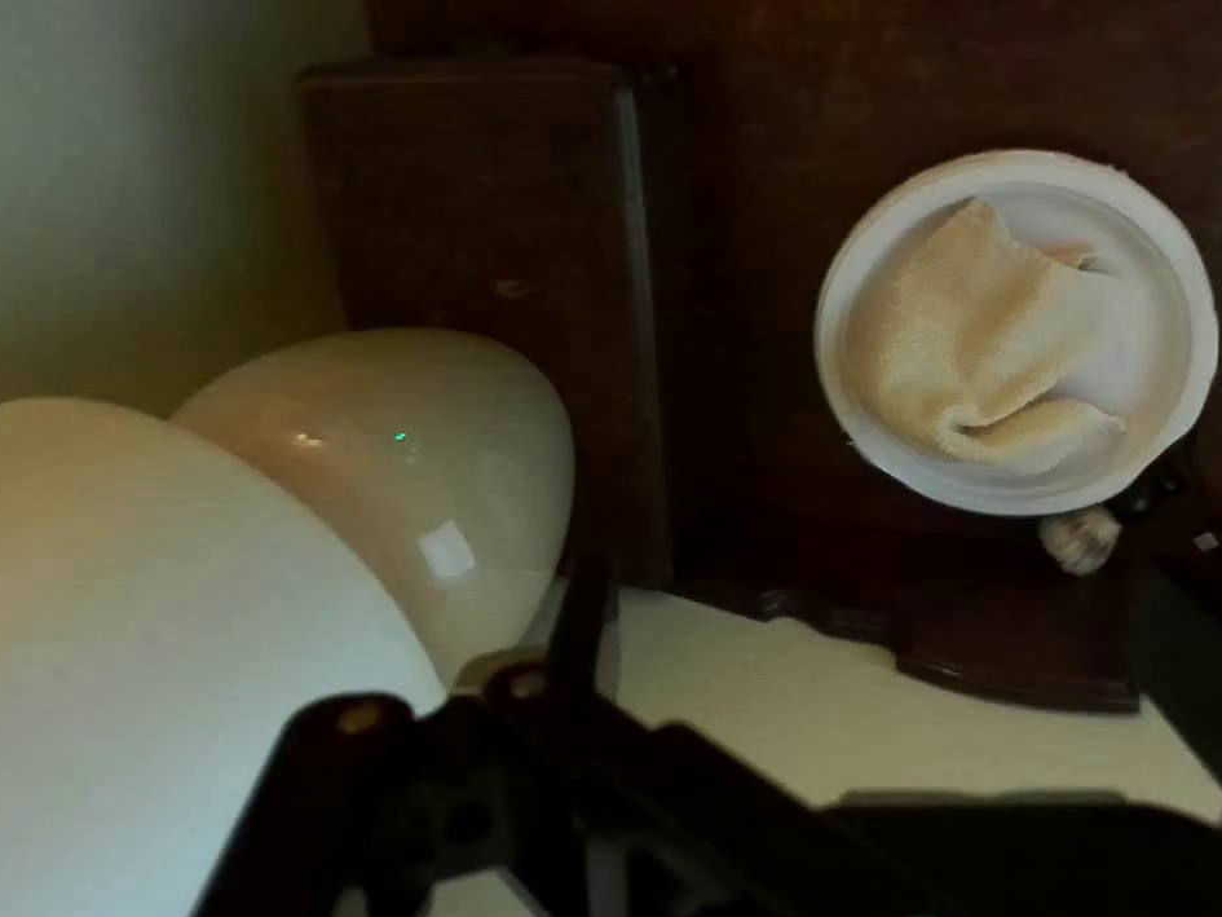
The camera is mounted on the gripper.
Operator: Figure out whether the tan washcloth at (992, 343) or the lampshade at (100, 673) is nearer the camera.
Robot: The lampshade
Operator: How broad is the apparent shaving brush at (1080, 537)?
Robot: 5.3 centimetres
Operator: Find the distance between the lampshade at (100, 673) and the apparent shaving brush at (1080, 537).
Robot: 60.5 centimetres
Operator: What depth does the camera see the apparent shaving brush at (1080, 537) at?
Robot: 68.7 centimetres
